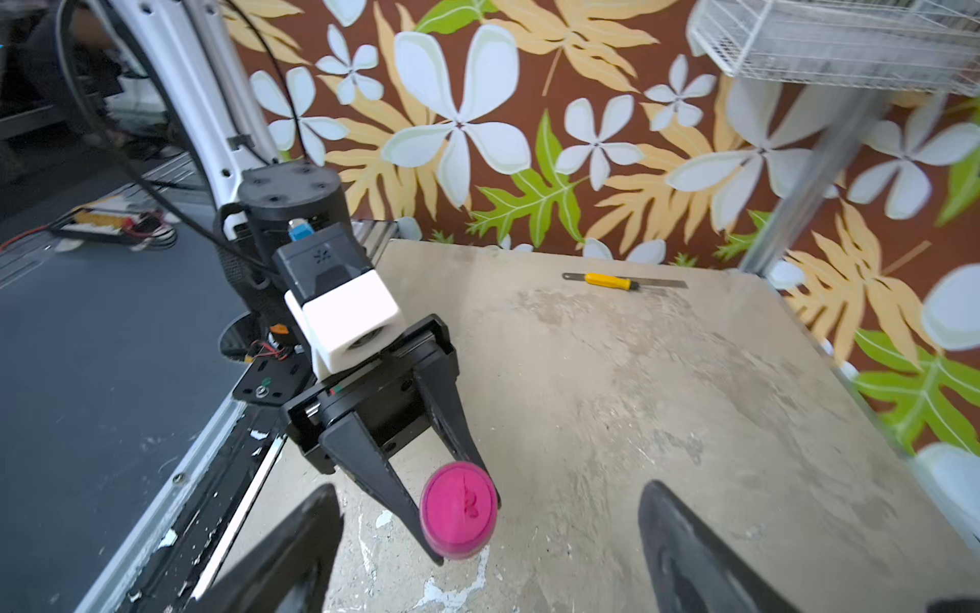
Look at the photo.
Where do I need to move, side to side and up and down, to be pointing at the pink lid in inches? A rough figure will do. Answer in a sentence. To point right at the pink lid, I need to shift 1 inch to the left and 2 inches down.
